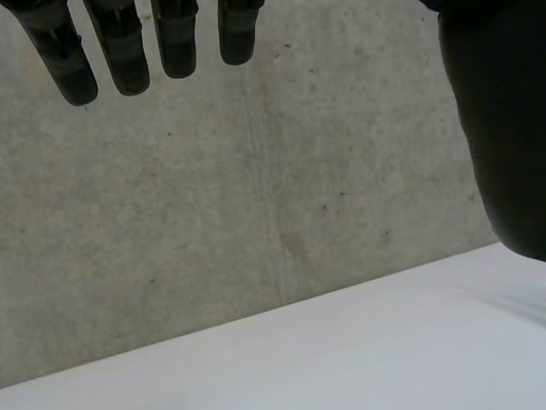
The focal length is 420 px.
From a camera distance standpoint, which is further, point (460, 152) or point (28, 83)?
point (460, 152)

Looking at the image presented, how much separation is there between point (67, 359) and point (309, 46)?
62.6cm

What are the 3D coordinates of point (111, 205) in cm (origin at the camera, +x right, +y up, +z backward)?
(-24.2, 0.0, -61.2)

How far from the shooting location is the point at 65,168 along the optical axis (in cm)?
58.7

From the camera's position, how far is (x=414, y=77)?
75.9 cm

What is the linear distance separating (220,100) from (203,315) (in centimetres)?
34.7

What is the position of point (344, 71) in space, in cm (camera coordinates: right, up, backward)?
(12.1, 22.7, -71.4)

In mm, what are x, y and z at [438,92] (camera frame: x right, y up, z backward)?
(305, 207, -779)

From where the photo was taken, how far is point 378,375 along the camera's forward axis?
1.543ft

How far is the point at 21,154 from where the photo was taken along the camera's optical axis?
0.567m

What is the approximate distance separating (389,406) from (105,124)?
517 millimetres

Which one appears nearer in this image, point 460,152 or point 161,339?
point 161,339

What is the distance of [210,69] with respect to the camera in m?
0.641

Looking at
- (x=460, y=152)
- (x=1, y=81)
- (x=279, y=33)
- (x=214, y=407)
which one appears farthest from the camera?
(x=460, y=152)

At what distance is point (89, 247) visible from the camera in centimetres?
60.8

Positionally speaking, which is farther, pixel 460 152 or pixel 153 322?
pixel 460 152

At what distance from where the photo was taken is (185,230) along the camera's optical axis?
25.69 inches

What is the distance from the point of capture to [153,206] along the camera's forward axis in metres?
0.633

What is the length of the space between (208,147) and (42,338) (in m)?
0.381

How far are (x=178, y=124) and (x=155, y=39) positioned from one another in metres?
0.127

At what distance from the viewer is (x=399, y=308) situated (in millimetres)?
632

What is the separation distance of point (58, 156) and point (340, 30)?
0.491 m

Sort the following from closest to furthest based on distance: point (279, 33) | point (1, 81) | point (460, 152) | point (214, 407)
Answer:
point (214, 407)
point (1, 81)
point (279, 33)
point (460, 152)
